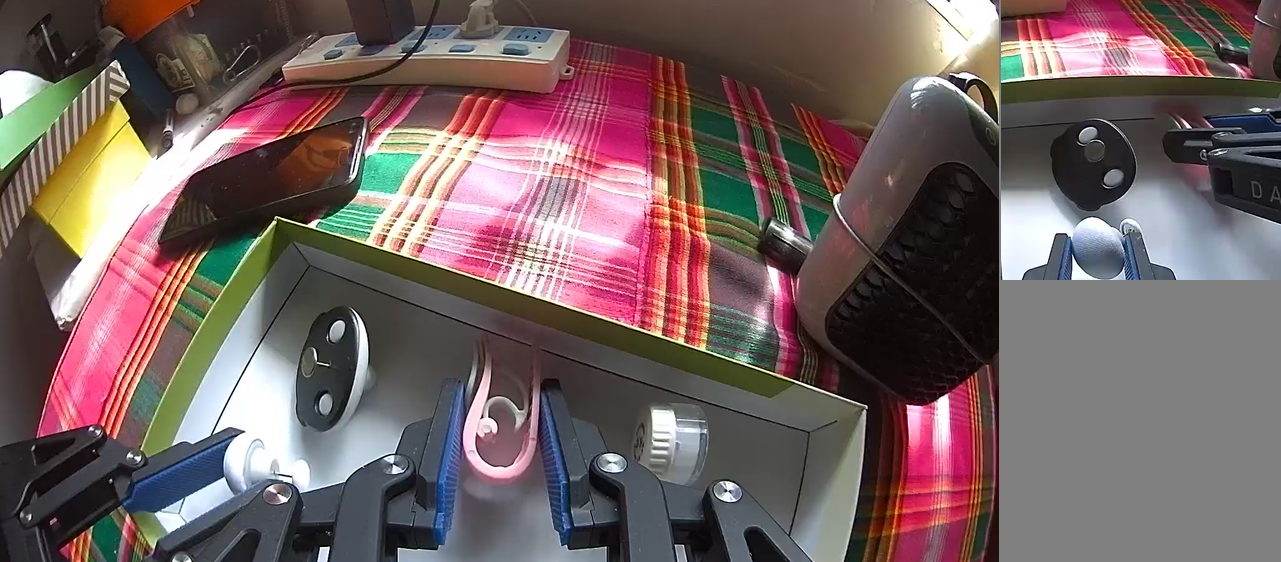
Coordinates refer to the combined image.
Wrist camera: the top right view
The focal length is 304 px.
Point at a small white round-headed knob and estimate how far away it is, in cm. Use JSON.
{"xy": [1098, 247], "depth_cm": 10.9}
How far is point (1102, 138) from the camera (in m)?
0.150
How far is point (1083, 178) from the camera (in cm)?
14.6
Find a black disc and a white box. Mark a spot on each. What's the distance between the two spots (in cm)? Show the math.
Black disc: at (1094, 163), depth ~ 14.7 cm
White box: at (1220, 274), depth ~ 13.5 cm
Offset across the image ~ 8.3 cm
Depth offset = 14.7 - 13.5 = 1.2 cm
Total distance = sqrt(offset across the image**2 + depth offset**2) = sqrt(8.3**2 + 1.2**2) = 8.4 cm
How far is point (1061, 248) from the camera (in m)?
0.105
